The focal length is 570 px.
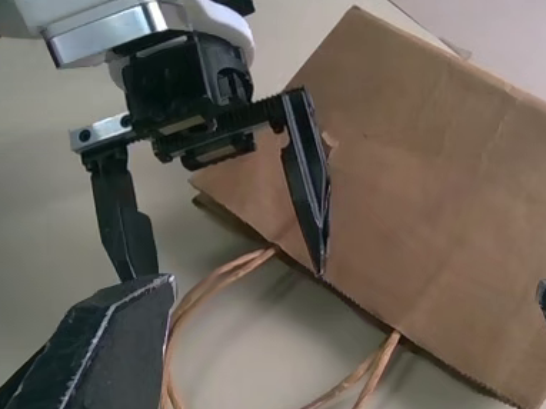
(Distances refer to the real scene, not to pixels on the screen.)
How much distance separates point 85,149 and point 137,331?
0.551 ft

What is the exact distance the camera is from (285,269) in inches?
10.83

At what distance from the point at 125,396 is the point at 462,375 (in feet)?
0.612

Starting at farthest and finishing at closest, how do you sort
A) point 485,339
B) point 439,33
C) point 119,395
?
point 439,33
point 485,339
point 119,395

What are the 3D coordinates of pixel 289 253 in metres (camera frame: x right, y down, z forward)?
(0.008, 0.024, 0.273)

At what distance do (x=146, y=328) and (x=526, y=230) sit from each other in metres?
0.209

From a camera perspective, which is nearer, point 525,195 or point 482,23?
point 525,195

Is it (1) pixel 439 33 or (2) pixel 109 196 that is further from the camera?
(1) pixel 439 33

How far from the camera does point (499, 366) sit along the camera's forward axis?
0.721 ft

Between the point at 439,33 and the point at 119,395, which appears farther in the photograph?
the point at 439,33

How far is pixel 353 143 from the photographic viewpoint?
296mm

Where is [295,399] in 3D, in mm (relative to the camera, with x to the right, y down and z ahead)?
(9, 80, 229)

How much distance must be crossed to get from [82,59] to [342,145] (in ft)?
0.480

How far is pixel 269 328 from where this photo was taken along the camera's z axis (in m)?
0.253

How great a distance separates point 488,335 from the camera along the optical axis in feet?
0.746

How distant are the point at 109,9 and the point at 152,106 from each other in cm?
4.5

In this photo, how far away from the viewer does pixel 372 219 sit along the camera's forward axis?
10.74 inches

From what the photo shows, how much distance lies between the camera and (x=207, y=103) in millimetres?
219

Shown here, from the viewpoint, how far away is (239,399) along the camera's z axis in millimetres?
231

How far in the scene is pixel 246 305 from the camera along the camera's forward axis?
26.2 centimetres

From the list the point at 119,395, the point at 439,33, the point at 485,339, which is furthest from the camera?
the point at 439,33

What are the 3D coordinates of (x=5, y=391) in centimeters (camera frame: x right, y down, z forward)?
(-3.0, 2.1, 6.5)

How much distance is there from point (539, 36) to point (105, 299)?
428 millimetres
